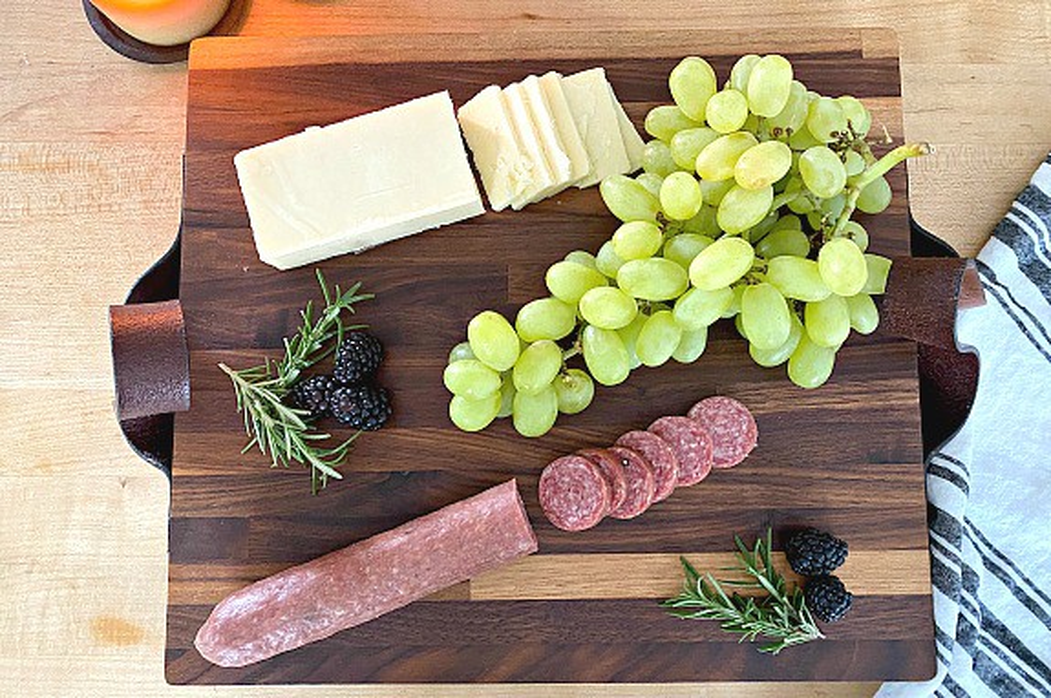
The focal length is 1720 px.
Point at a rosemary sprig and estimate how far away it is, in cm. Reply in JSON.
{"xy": [280, 380], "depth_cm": 67.6}
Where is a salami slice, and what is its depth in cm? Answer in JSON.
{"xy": [574, 492], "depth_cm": 66.7}
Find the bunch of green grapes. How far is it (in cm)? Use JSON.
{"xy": [700, 253], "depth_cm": 64.6}
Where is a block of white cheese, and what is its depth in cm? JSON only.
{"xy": [359, 183], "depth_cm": 68.5}
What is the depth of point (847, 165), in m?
0.649
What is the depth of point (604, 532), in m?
0.685
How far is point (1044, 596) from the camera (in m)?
0.749
